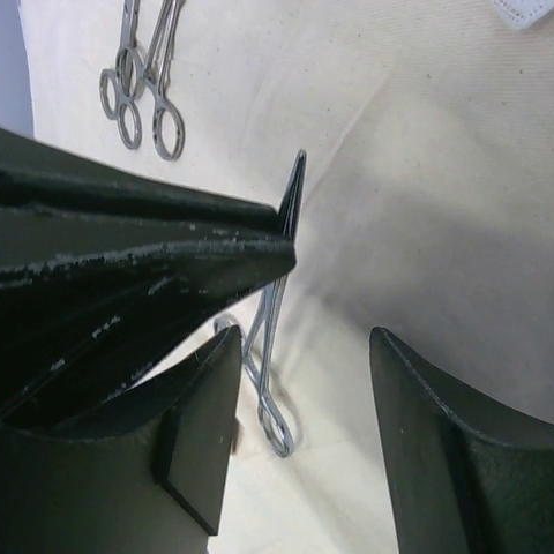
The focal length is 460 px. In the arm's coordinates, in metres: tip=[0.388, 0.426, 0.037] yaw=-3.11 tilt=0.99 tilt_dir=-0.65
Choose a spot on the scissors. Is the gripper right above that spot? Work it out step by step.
Scissors: pixel (132, 75)
Where the gripper would land: (342, 325)
Error right in the image ≈ -0.157 m
Error up in the image ≈ 0.093 m
Image right, in the arm's axes = (cos(yaw), sin(yaw)) = (cos(-3.11), sin(-3.11)) = (-1.000, -0.032)
Image up, in the arm's axes = (-sin(yaw), cos(yaw)) = (0.032, -1.000)
Move = error right × image right + error up × image up = -0.157 × (-1.000, -0.032) + 0.093 × (0.032, -1.000) = (0.160, -0.088) m
New position = tip + move = (0.388, 0.426) + (0.160, -0.088) = (0.548, 0.338) m
Distance to move = √(0.160² + (-0.088)²) = 0.183 m
Lined up (within 0.02 m)? 0.183 ≥ 0.02, so no
